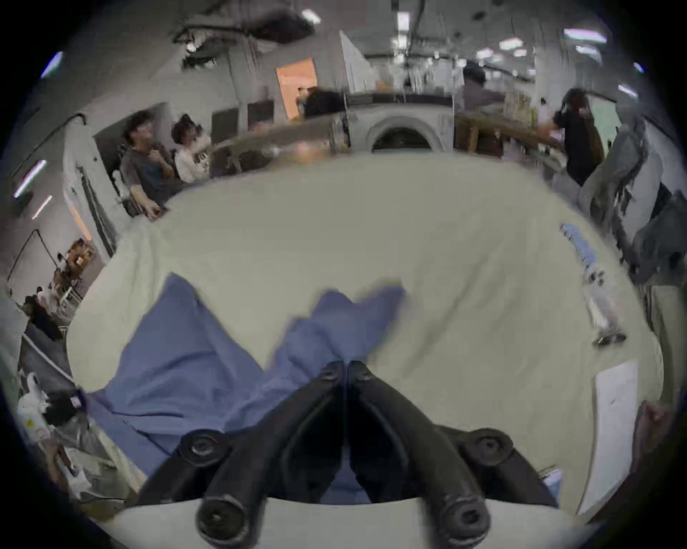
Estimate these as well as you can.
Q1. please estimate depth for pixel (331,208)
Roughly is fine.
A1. About 19 inches from the camera.

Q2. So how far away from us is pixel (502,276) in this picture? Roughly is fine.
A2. Maybe 10 inches.

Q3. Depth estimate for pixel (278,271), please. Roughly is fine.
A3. Looks like 13 inches.

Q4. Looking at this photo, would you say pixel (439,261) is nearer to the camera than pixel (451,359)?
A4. No

